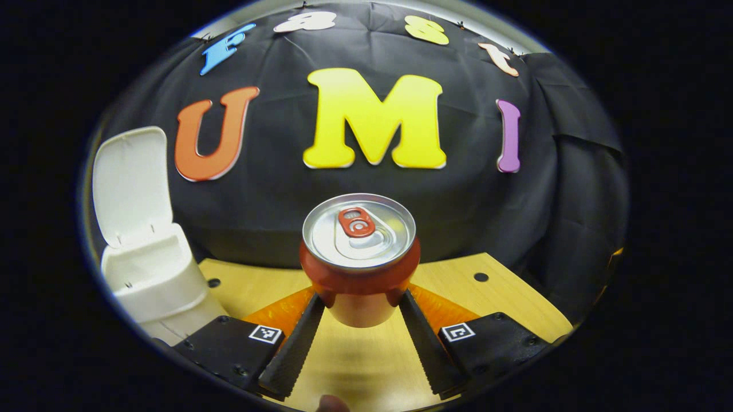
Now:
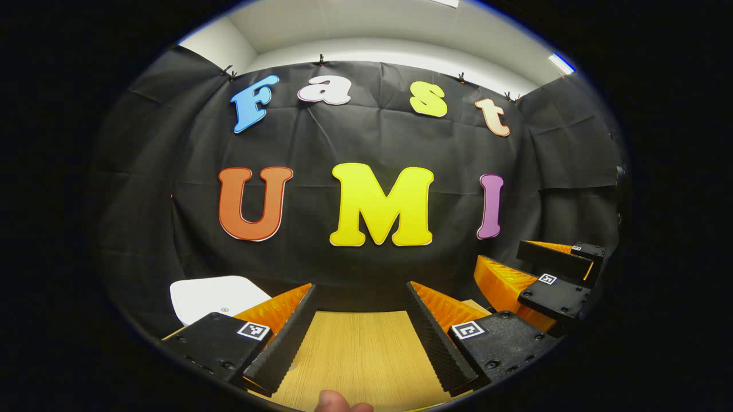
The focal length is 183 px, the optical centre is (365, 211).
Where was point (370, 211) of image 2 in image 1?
[360, 119]
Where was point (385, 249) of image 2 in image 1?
[383, 172]
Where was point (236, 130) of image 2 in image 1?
[202, 73]
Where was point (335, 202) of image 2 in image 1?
[311, 111]
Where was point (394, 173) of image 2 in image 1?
[390, 79]
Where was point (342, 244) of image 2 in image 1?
[321, 164]
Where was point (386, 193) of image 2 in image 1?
[381, 99]
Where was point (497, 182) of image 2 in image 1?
[514, 112]
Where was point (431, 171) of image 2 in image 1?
[438, 83]
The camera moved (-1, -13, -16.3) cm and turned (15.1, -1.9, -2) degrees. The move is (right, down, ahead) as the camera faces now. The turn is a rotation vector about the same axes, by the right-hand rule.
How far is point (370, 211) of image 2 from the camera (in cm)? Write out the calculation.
In image 1: (360, 119)
Lens distortion: too large to triangulate
Estimated depth ≈ 58.8 cm
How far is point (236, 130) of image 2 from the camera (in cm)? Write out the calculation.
In image 1: (202, 73)
Lens distortion: too large to triangulate
Estimated depth ≈ 52.7 cm
